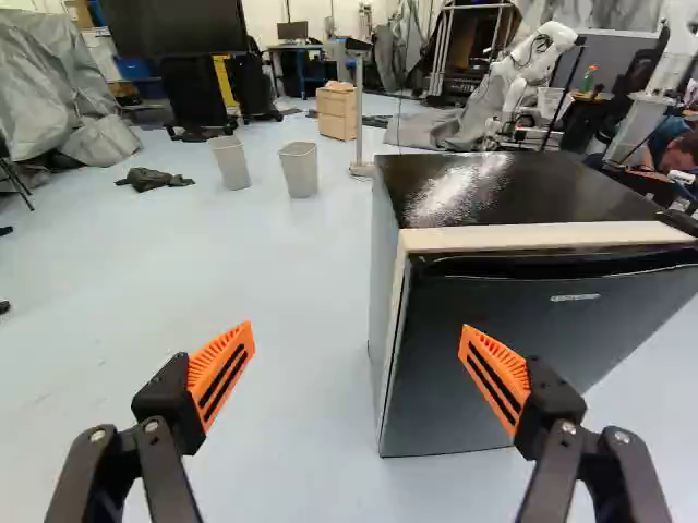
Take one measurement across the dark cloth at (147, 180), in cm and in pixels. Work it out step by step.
True span ≈ 72.8 cm
Endpoints: (119, 180), (193, 180)
Apparent span = 193 - 119 = 74 px
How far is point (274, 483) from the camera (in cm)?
77.7
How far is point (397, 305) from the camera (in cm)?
42.5
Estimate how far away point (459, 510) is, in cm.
73.0
